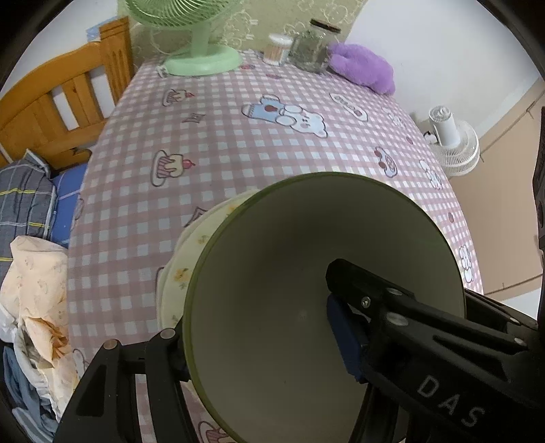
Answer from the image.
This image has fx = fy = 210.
Which one is more in the foreground, the spot at (374,296) or the spot at (215,212)? Use a full sentence. In this photo, of the spot at (374,296) and the spot at (215,212), the one closer to the camera is the spot at (374,296).
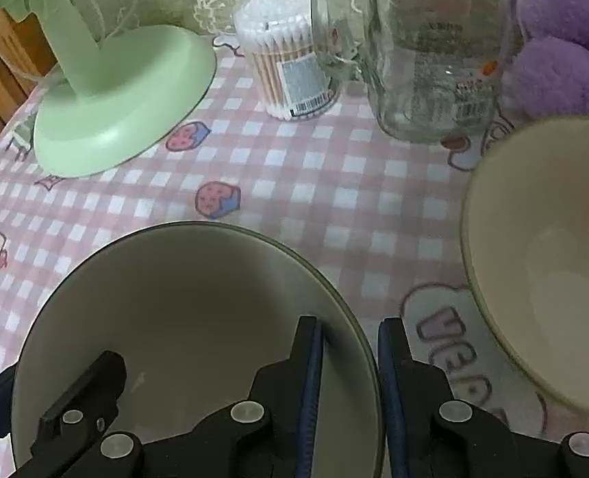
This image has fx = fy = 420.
Which one is more in the foreground, the spot at (118,370) or the spot at (446,117)? Use a full sentence. In this photo, of the spot at (118,370) and the spot at (446,117), the one closer to the camera is the spot at (118,370).
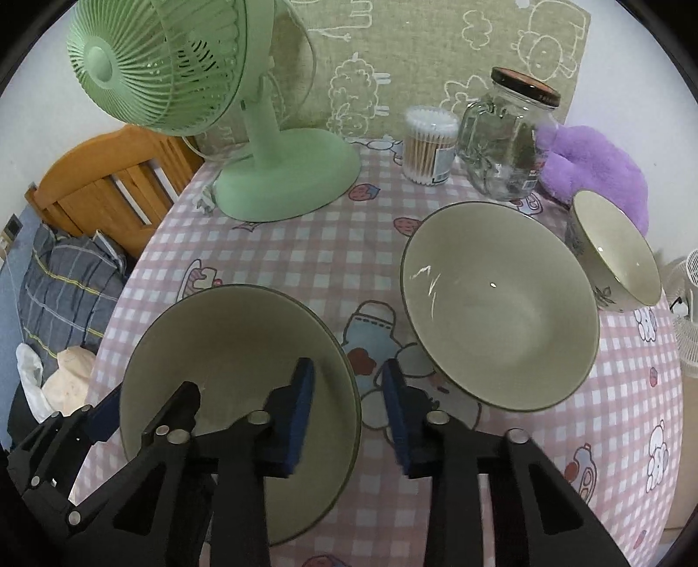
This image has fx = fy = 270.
Which one is more in the foreground, the spot at (350,192) or the spot at (468,232)? Use a full sentence. In this photo, of the spot at (350,192) and the spot at (468,232), the one closer to the camera is the spot at (468,232).
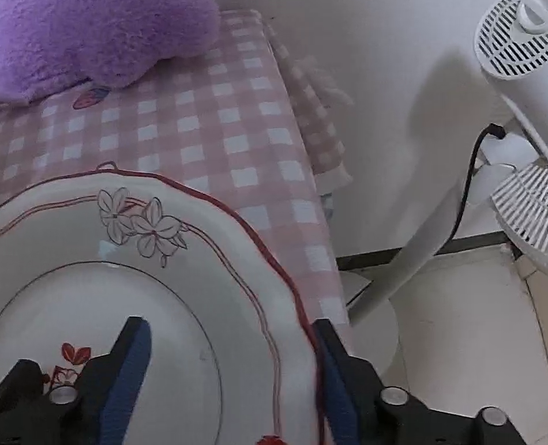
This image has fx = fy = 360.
Which one is more in the foreground, the spot at (301,148) or the spot at (241,425)? Use a full sentence. In this photo, of the spot at (301,148) and the spot at (241,425), the one closer to the camera is the spot at (241,425).
